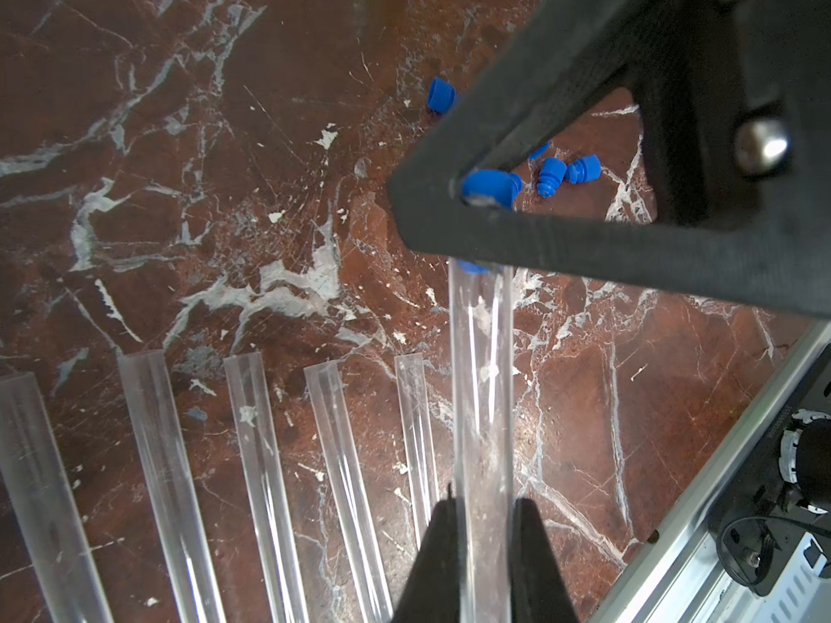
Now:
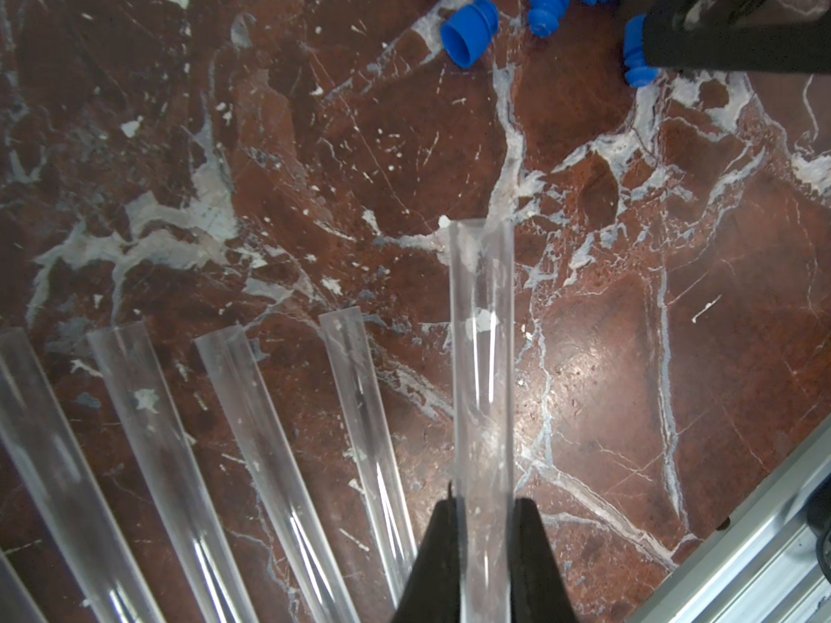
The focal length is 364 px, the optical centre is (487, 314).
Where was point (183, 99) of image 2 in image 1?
[315, 203]
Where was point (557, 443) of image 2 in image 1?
[546, 463]
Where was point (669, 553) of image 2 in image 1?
[620, 554]
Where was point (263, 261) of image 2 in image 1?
[354, 316]
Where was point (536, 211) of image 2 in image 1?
[537, 299]
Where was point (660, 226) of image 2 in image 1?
[610, 316]
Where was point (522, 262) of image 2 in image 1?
[527, 331]
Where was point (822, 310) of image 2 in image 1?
[706, 378]
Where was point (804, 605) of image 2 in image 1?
[711, 597]
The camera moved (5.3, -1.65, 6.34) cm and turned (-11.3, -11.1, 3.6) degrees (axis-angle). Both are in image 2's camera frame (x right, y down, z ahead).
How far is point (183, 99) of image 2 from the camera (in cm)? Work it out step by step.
In image 1: (315, 203)
Lens distortion: small, but non-square pixels can throw off triangulation
Depth by eye ≈ 13.4 cm
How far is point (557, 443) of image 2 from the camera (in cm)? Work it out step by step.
In image 1: (546, 463)
Lens distortion: small, but non-square pixels can throw off triangulation
Depth by eye ≈ 16.5 cm
